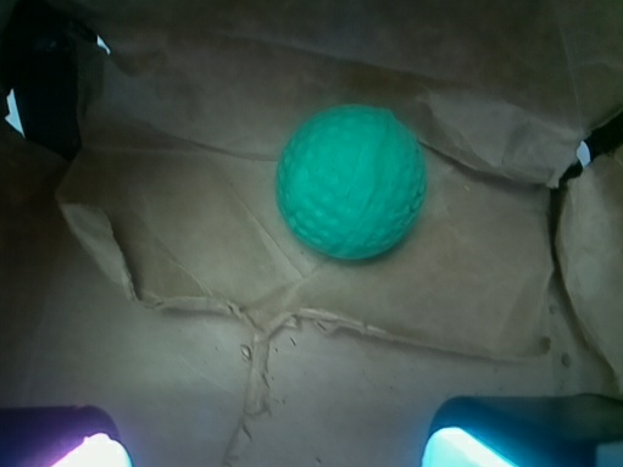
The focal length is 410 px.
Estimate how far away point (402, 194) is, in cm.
9.8
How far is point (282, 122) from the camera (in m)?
0.131
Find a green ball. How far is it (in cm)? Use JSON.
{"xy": [350, 181], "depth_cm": 9.5}
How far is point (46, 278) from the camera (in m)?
0.126
